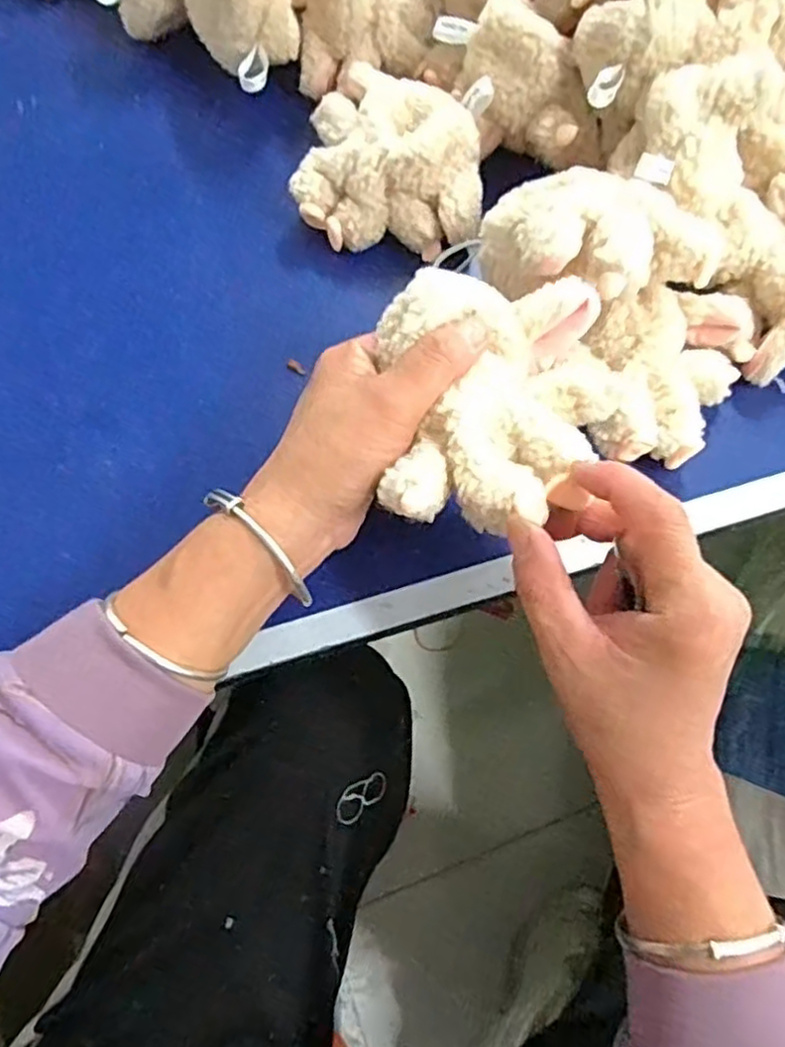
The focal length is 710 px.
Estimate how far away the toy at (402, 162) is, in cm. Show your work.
Endpoints: (289, 180), (482, 180)
True span ≈ 12.0 cm
Span in the image = 482 − 289 = 193 px
Depth = focal length × true span ÷ span in the image = 710 × 12.0 ÷ 193 = 44.1 cm
